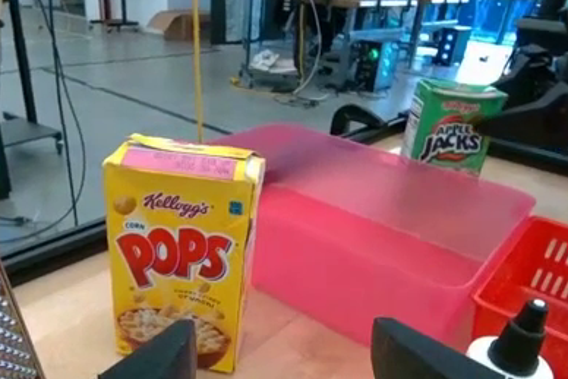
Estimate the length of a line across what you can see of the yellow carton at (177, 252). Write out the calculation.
Real size ≈ 7.5 cm
Edges: (108, 243), (247, 262)
Apparent size = √((247 - 108)² + (262 - 243)²) = 140 px
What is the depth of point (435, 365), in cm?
8.0
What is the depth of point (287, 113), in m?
3.87
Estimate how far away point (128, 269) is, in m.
0.26
